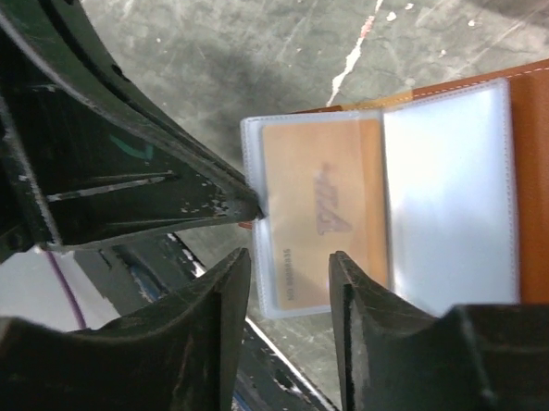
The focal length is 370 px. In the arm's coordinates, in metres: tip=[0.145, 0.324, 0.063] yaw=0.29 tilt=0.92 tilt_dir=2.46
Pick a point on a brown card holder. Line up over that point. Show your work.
Brown card holder: at (543, 86)
Going straight down, the gripper lands at: (321, 245)
Gap right in the image ~ 0.077 m
Gap up in the image ~ 0.067 m
Image right, in the arm's axes = (cos(yaw), sin(yaw)) = (cos(0.29), sin(0.29)) = (0.958, 0.286)
Image up, in the arm's axes = (-sin(yaw), cos(yaw)) = (-0.286, 0.958)
Move = gap right * image right + gap up * image up = 0.077 * (0.958, 0.286) + 0.067 * (-0.286, 0.958) = (0.055, 0.086) m
Goal = tip + move = (0.145, 0.324) + (0.055, 0.086) = (0.200, 0.410) m
Distance to move = sqrt(0.055**2 + 0.086**2) = 0.102 m
Lined up already (within 0.02 m)? 0.102 >= 0.02, so no
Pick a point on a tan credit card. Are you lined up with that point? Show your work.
Tan credit card: at (324, 165)
Going straight down, the gripper lands at: (321, 245)
Gap right in the image ~ -0.002 m
Gap up in the image ~ 0.036 m
Image right, in the arm's axes = (cos(yaw), sin(yaw)) = (cos(0.29), sin(0.29)) = (0.958, 0.286)
Image up, in the arm's axes = (-sin(yaw), cos(yaw)) = (-0.286, 0.958)
Move = gap right * image right + gap up * image up = -0.002 * (0.958, 0.286) + 0.036 * (-0.286, 0.958) = (-0.012, 0.034) m
Goal = tip + move = (0.145, 0.324) + (-0.012, 0.034) = (0.133, 0.358) m
Distance to move = sqrt((-0.012)**2 + 0.034**2) = 0.036 m
Lined up (within 0.02 m)? 0.036 >= 0.02, so no
